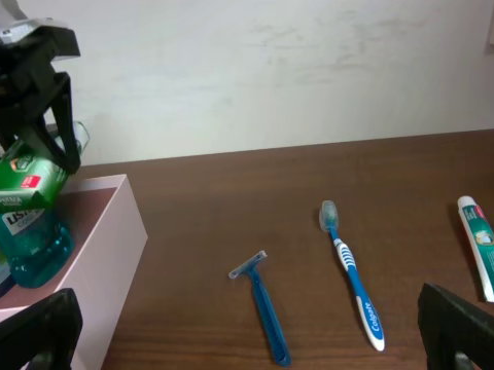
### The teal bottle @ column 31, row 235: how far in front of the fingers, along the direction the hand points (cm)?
around 22.6 cm

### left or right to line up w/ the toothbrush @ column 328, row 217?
right

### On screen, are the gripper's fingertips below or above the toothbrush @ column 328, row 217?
below

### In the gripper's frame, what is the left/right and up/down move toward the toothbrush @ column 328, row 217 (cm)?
10.1 cm to the right, 12.4 cm down

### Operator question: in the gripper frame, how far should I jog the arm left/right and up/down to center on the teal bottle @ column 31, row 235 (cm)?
22.4 cm to the left, 12.7 cm down

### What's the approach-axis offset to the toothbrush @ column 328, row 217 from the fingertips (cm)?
around 26.4 cm

